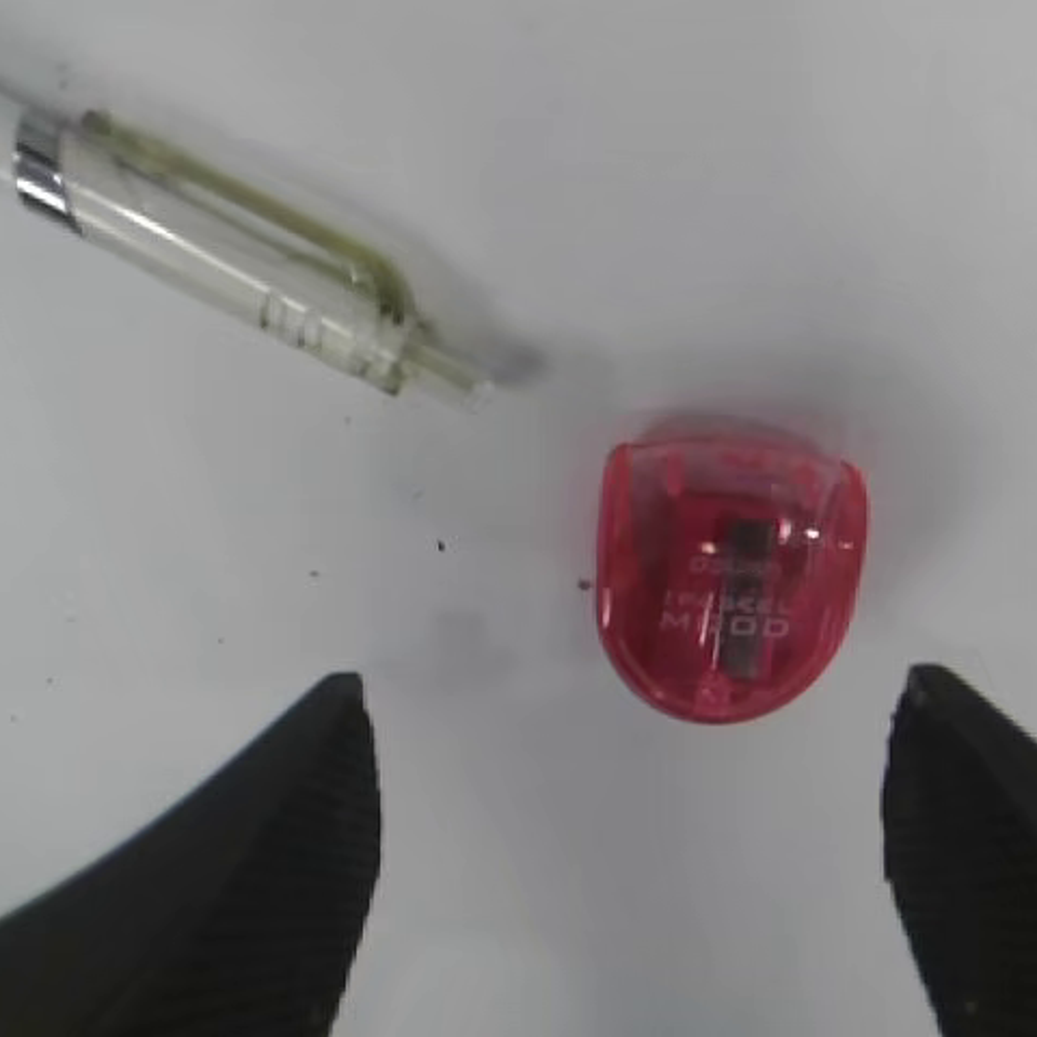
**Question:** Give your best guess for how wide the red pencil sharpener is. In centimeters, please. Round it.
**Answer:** roughly 4 cm

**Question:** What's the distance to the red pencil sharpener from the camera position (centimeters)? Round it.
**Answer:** roughly 14 cm

